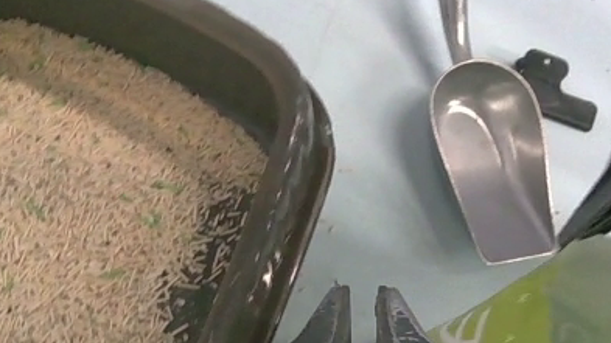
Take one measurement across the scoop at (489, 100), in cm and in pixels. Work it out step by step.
Physical size ~ 7.1 cm
Edges: (431, 112), (531, 92)
Apparent size = sqrt((531 - 431)**2 + (112 - 92)**2) = 102 px
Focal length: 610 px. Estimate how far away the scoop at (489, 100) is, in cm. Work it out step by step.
Distance = focal length * physical size / apparent size = 610 * 7.1 / 102 = 42.5 cm
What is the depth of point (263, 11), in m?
0.430
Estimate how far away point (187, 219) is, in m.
0.369
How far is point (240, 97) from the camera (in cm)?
35.4
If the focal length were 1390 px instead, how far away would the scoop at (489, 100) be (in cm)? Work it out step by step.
Distance = focal length * physical size / apparent size = 1390 * 7.1 / 102 = 96.8 cm
